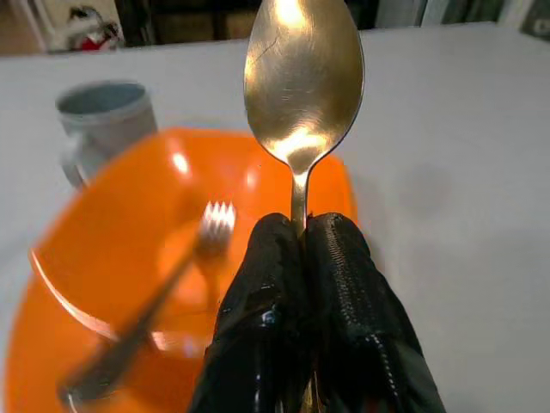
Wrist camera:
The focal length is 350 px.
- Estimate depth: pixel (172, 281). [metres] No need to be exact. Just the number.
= 0.24
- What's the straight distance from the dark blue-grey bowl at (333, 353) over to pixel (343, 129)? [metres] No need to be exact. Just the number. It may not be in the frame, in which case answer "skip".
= skip
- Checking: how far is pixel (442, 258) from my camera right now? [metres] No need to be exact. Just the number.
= 0.27
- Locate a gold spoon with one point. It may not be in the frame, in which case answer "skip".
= (301, 82)
